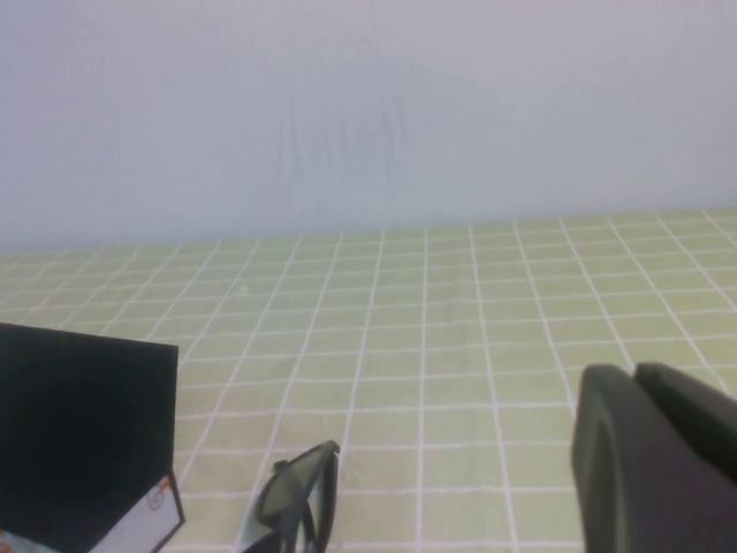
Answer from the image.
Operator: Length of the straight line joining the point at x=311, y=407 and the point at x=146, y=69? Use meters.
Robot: 0.442m.
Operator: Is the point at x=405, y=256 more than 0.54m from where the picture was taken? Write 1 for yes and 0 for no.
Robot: 1
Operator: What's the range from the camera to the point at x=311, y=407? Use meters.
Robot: 0.493m.
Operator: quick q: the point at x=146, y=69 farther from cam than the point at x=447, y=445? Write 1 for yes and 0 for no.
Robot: 1
